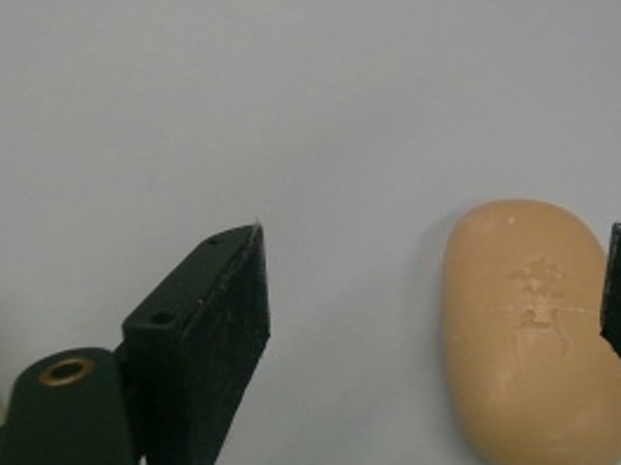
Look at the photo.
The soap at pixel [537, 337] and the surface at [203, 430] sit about 0.099 metres from each other.
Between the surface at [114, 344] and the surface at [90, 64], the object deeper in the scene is the surface at [90, 64].
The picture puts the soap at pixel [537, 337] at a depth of 0.136 metres.
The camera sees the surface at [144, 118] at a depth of 0.238 metres.
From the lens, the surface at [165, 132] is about 0.231 metres away.
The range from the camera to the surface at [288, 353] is 0.171 metres.
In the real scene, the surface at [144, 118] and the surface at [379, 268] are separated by 0.128 metres, point to point.
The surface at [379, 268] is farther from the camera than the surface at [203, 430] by 0.109 metres.
